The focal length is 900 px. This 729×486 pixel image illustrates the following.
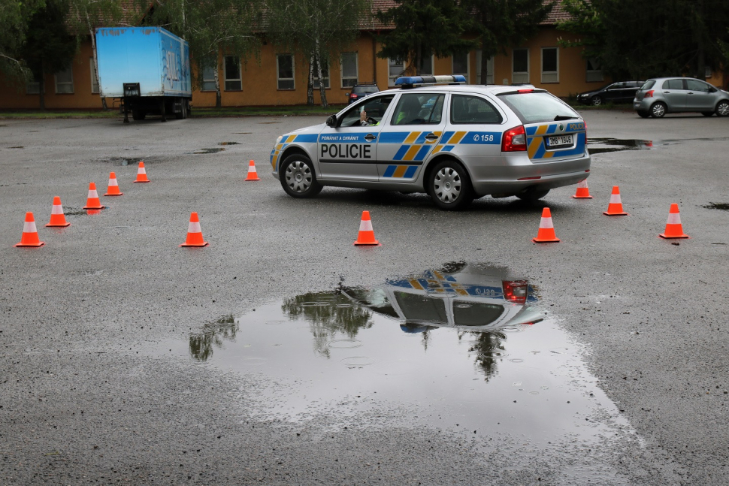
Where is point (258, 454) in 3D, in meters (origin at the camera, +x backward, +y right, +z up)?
(-4.28, -0.50, -1.00)

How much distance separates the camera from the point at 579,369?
5449mm

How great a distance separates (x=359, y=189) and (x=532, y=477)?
11049mm

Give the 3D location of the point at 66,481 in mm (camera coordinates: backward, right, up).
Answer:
(-4027, -1329, -1062)

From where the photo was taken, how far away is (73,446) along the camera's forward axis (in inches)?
174

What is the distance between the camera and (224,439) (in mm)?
4465

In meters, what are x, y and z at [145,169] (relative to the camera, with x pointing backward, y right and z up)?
(-18.28, -4.43, 1.49)

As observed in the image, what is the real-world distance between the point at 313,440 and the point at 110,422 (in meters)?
1.12

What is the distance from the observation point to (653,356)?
18.7ft

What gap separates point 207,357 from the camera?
5836mm

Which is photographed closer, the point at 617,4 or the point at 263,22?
the point at 617,4

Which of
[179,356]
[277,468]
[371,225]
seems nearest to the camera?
[277,468]

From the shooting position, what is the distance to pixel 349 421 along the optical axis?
4668 millimetres

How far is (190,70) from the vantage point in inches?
1725

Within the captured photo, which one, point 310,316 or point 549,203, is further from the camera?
point 549,203

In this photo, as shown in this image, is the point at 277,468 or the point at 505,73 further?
the point at 505,73

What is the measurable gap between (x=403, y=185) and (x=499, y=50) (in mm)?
40202

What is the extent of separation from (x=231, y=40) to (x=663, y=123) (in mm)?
25137

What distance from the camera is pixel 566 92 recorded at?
5441 cm

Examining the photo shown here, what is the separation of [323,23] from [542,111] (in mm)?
36430

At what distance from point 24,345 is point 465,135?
6982 millimetres

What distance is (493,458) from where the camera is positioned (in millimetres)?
4184

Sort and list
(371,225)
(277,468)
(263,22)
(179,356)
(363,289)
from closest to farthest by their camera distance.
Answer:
(277,468)
(179,356)
(363,289)
(371,225)
(263,22)
